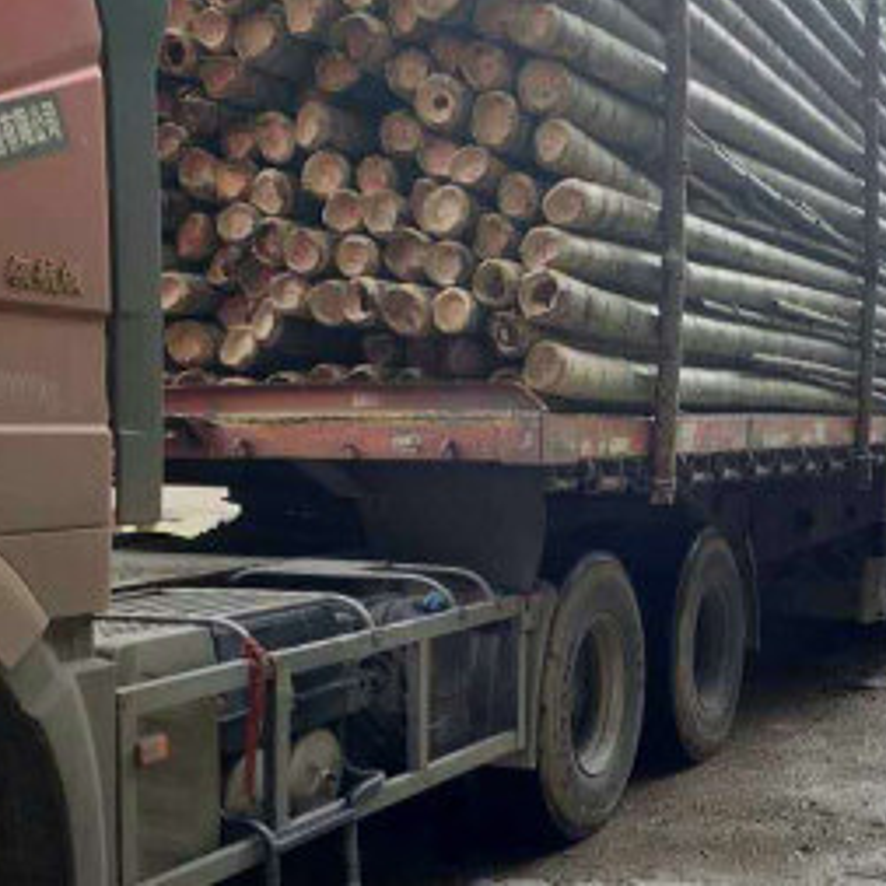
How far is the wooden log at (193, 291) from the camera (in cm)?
566.8
